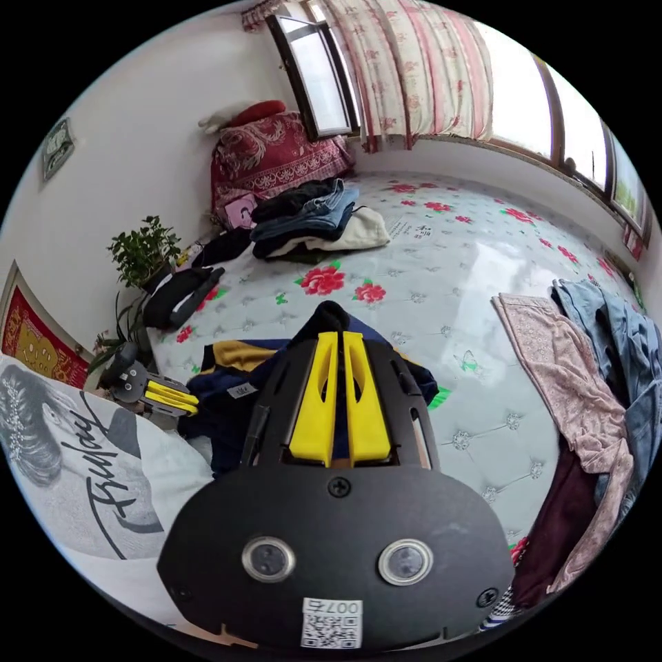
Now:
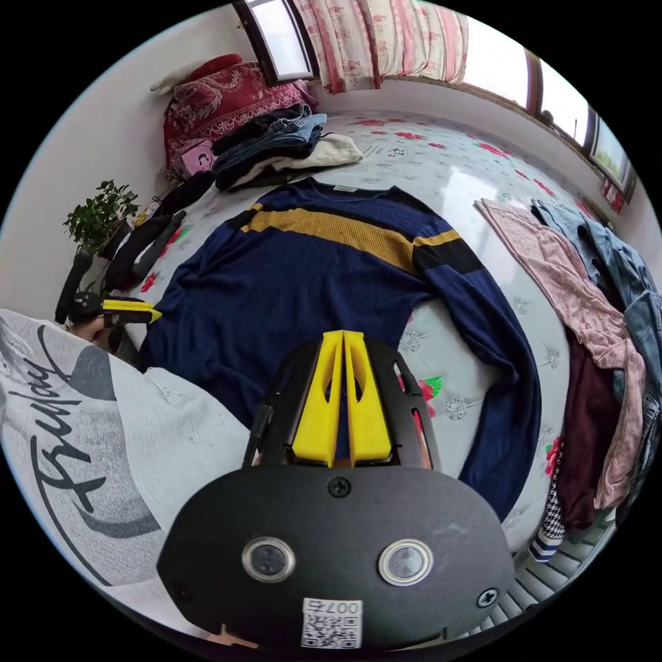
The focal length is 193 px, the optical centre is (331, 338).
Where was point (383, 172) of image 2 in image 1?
[407, 260]
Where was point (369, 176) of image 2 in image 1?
[392, 266]
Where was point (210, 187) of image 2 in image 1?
[249, 247]
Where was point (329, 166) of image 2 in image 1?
[357, 249]
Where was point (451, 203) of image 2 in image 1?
[467, 302]
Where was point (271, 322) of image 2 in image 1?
hidden
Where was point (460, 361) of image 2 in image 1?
hidden
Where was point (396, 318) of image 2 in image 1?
hidden
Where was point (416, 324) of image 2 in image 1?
hidden
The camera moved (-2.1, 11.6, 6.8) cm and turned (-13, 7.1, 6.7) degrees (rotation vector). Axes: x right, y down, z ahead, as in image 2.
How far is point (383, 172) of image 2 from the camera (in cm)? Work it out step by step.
In image 1: (407, 260)
Lens distortion: too large to triangulate
Depth ~ 47.1 cm
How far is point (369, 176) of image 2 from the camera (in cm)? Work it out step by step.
In image 1: (392, 266)
Lens distortion: too large to triangulate
Depth ~ 46.4 cm
